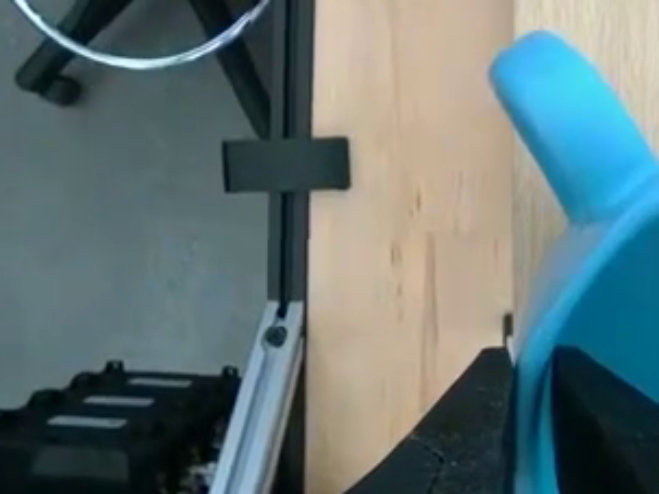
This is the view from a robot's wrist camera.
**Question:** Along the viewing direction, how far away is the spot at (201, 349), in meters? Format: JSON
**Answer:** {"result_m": 1.182}

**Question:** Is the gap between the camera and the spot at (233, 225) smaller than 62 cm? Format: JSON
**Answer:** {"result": false}

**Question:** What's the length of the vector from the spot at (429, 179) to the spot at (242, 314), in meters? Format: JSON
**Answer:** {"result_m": 0.859}

